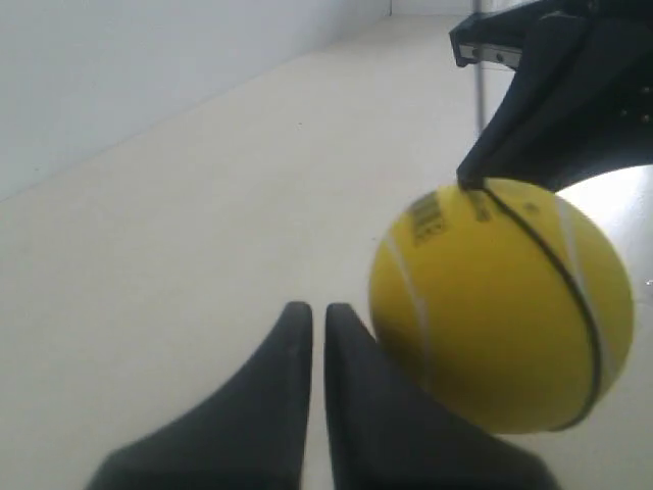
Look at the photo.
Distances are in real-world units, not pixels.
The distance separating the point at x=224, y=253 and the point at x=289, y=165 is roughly 6.3 inches.
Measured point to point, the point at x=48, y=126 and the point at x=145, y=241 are 8.2 inches apart.
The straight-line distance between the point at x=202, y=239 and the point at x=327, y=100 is 13.8 inches.
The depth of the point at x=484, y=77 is 28.7 inches.
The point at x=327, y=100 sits 27.5 inches from the camera.
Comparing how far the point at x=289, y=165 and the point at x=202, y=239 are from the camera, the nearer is the point at x=202, y=239.
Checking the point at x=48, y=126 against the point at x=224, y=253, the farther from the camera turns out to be the point at x=48, y=126.
